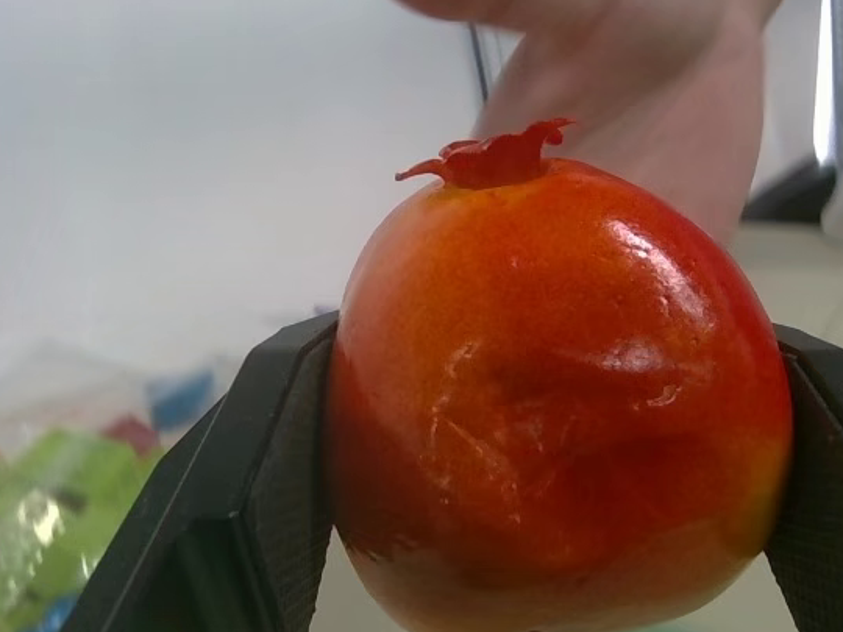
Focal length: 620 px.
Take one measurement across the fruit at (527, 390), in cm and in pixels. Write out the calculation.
Real span: about 5.7 cm
Endpoints: (328, 438), (772, 333)
Span in the image = sqrt((772 - 328)^2 + (438 - 333)^2) = 456 px
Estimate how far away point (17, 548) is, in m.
0.296
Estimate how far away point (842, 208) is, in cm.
57.7
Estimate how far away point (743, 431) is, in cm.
7.1
